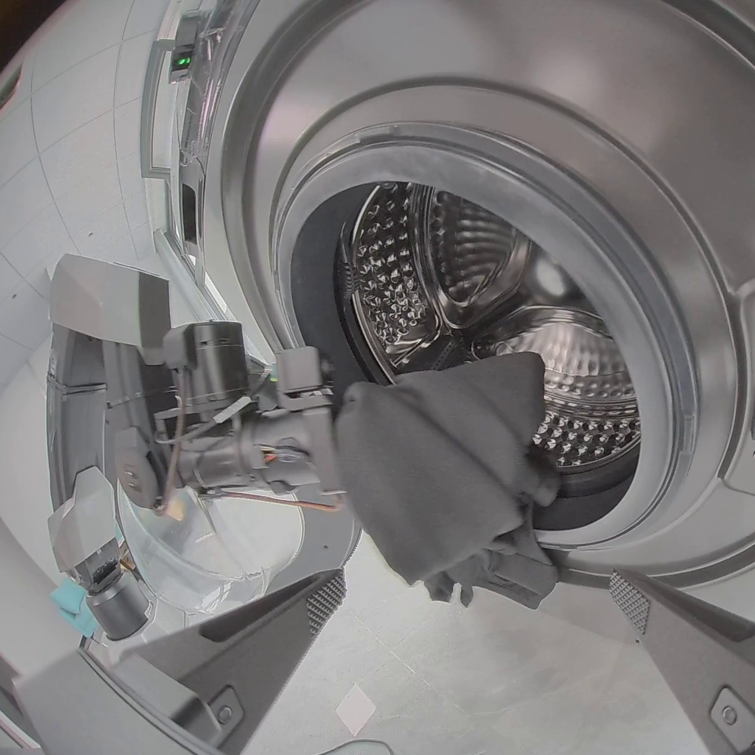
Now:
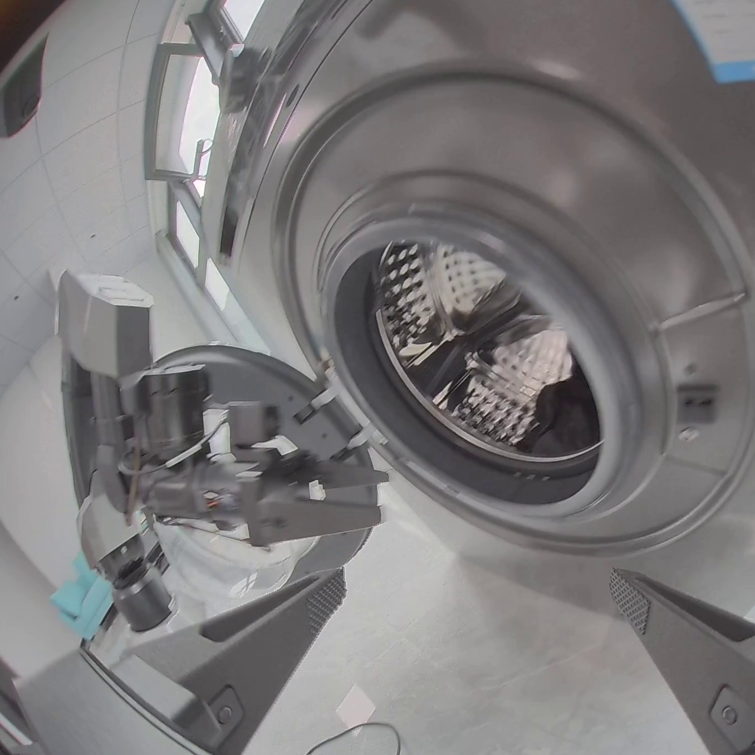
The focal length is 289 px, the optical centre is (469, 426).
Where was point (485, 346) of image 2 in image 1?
[482, 342]
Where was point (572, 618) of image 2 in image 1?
[578, 640]
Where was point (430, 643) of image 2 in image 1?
[424, 662]
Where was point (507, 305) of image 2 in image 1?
[507, 294]
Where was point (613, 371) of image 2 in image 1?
[667, 360]
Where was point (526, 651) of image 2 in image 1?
[527, 675]
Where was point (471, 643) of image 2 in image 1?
[468, 664]
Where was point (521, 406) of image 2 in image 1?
hidden
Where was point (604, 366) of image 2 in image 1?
[655, 351]
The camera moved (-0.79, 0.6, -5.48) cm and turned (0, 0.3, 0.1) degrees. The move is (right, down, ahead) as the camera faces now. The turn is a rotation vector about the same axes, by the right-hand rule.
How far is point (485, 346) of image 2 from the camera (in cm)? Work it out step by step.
Match in image 1: (482, 342)
Lens distortion: small
Without the rotation = (482, 342) rotated by (0, -0.3, -0.1) degrees = (480, 342)
Parallax in x = 480 - 485 = -5 px, too small to triangulate
Depth by eye ≈ 58.6 cm
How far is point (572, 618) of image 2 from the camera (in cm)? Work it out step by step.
Match in image 1: (578, 640)
Lens distortion: too large to triangulate
Depth by eye ≈ 45.1 cm
